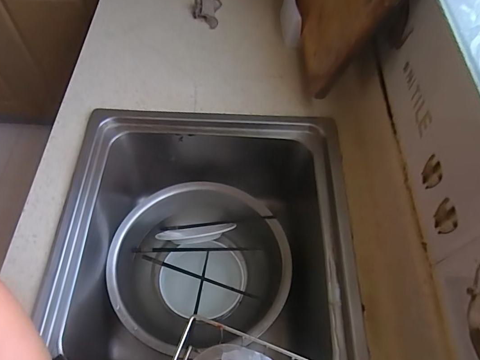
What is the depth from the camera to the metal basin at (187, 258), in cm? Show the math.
Opposite edges: (104, 270), (292, 270)
True span across the view ~ 35.2 cm
Span in the image = 292 - 104 = 188 px
Focal length ~ 350 px
Depth = focal length * true span / span in the image = 350 * 35.2 / 188 = 65.5 cm
